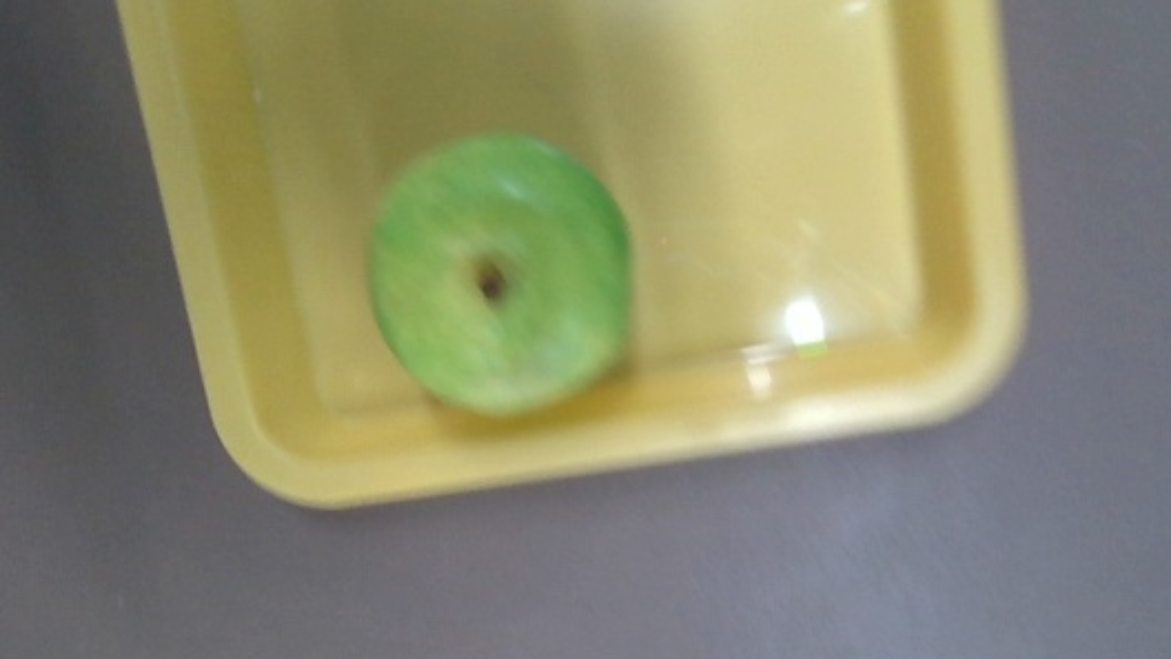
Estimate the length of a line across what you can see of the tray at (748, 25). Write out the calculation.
True size ≈ 25.7 cm
Opposite edges: (159, 176), (1004, 89)
Size in the image = sqrt((1004 - 159)^2 + (176 - 89)^2) = 849 px
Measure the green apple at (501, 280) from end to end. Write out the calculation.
True size ≈ 7.6 cm
Opposite edges: (501, 134), (501, 413)
Size in the image = 413 - 134 = 279 px
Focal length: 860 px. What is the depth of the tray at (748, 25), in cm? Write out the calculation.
Distance from the camera = focal length * true size / size in the image = 860 * 25.7 / 849 = 26.0 cm
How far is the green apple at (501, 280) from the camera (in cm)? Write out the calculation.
Distance from the camera = focal length * true size / size in the image = 860 * 7.6 / 279 = 23.4 cm
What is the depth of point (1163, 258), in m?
0.29
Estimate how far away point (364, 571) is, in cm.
31.6
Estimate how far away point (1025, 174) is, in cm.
29.2
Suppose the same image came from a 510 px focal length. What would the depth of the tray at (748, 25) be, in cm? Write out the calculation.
Distance from the camera = focal length * true size / size in the image = 510 * 25.7 / 849 = 15.4 cm
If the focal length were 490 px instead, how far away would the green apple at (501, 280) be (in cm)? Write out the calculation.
Distance from the camera = focal length * true size / size in the image = 490 * 7.6 / 279 = 13.3 cm
